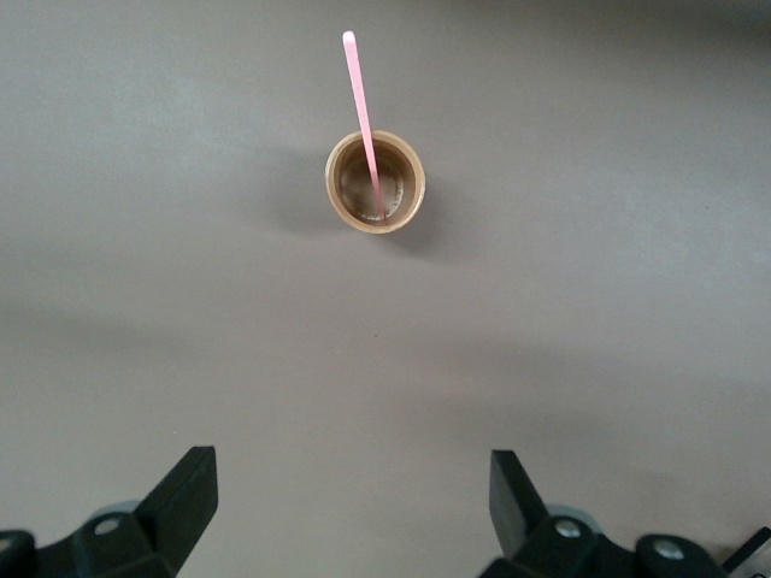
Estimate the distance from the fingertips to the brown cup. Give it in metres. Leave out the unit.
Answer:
0.358
